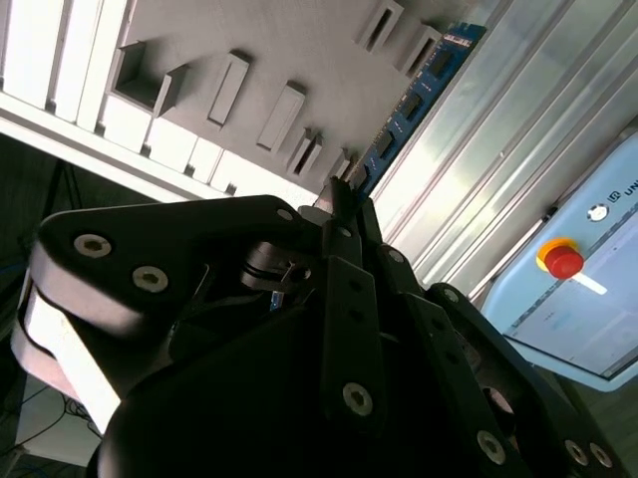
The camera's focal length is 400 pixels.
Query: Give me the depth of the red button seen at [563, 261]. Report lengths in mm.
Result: The depth is 342 mm.
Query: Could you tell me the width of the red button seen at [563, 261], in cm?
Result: I'd estimate 2.8 cm.
